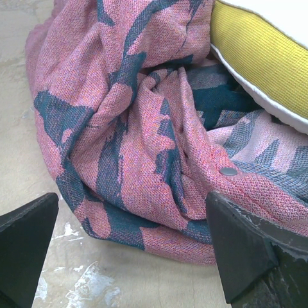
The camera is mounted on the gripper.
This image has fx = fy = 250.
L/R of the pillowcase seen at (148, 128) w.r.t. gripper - right
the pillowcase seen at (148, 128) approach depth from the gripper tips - 7 cm
